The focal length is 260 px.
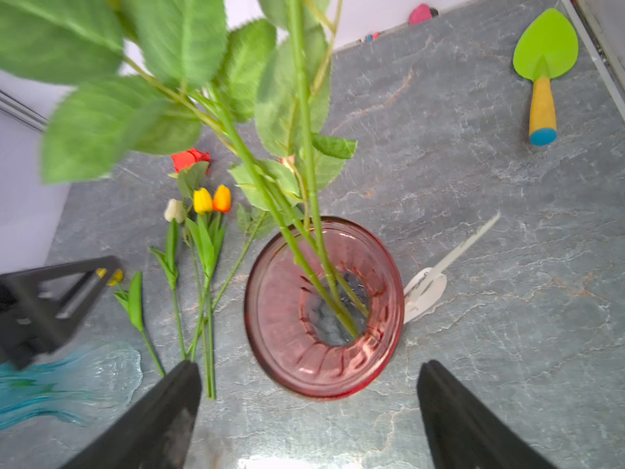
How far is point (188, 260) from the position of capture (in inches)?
18.75

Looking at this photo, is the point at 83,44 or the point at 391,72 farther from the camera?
the point at 391,72

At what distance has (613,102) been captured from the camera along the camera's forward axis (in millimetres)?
333

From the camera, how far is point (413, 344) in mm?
323

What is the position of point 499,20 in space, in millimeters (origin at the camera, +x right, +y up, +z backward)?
(299, 321, -421)

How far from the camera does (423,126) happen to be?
1.334 feet

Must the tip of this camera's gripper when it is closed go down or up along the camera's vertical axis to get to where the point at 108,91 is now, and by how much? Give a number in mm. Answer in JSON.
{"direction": "up", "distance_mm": 98}

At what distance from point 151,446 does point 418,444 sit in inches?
12.53

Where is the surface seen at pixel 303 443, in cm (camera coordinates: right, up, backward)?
(-1.2, -24.0, -33.0)

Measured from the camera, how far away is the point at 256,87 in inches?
4.72

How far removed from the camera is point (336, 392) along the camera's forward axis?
14.3 cm

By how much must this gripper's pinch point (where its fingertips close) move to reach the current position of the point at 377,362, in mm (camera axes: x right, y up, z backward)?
(36, -15, -46)

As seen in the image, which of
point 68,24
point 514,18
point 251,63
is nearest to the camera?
point 68,24

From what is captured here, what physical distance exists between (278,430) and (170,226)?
357 mm

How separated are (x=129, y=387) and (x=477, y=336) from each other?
50.7 centimetres

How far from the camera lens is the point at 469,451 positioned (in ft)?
0.233

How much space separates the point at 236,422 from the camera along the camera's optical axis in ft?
1.192

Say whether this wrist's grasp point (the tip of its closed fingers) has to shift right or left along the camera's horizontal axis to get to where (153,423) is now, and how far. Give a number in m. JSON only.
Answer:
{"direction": "left", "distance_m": 0.040}

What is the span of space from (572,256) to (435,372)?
0.328 m

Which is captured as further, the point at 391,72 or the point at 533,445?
the point at 391,72

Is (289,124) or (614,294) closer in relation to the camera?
(289,124)

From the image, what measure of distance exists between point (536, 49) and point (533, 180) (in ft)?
0.621

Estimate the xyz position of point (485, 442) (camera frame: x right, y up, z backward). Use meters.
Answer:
(0.041, -0.046, -0.064)

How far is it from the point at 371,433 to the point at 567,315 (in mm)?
243

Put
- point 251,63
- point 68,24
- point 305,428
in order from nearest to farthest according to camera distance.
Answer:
point 68,24 < point 251,63 < point 305,428

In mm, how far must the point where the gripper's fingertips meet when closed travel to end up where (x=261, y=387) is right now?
316

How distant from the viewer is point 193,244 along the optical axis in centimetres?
48.1
